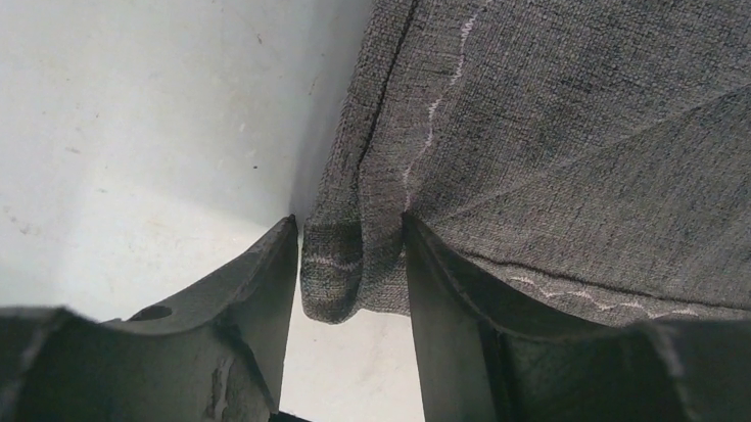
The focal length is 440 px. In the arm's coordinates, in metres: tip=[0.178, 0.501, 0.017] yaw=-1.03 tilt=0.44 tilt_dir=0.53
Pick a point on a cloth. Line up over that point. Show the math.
Cloth: pixel (563, 120)
Where the gripper would land: (350, 226)
Offset right in the image: about 0.064 m
Offset up in the image: about 0.039 m
Image right, in the arm's axes = (cos(yaw), sin(yaw)) = (cos(-1.03), sin(-1.03)) = (0.515, -0.857)
Image up, in the arm's axes = (-sin(yaw), cos(yaw)) = (0.857, 0.515)
Move = offset right * image right + offset up * image up = 0.064 * (0.515, -0.857) + 0.039 * (0.857, 0.515) = (0.066, -0.035) m
Goal = tip + move = (0.178, 0.501) + (0.066, -0.035) = (0.244, 0.466) m
Distance to move = sqrt(0.066^2 + (-0.035)^2) = 0.075 m
Lined up to begin with (within 0.02 m)? 0.075 >= 0.02, so no
